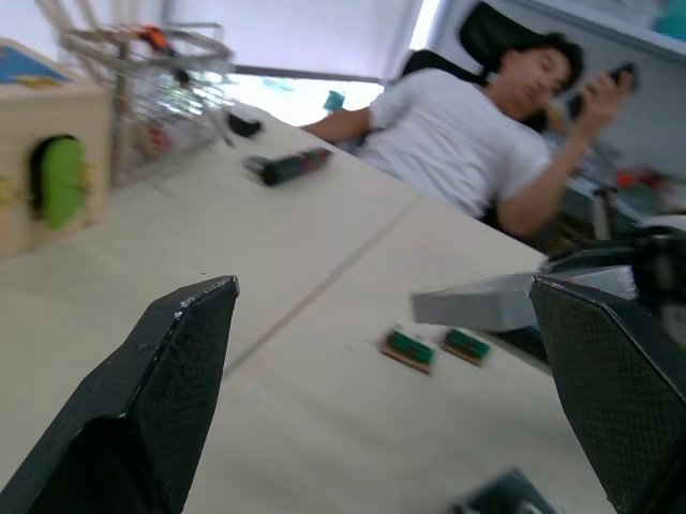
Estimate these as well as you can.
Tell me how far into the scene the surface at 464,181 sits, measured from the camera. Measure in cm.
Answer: 102.5
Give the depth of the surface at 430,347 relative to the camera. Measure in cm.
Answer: 38.2
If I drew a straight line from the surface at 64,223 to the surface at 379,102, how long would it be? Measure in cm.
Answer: 92.4
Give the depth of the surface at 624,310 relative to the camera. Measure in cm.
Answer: 7.3
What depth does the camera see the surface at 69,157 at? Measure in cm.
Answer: 32.5
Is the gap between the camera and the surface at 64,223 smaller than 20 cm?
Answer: no
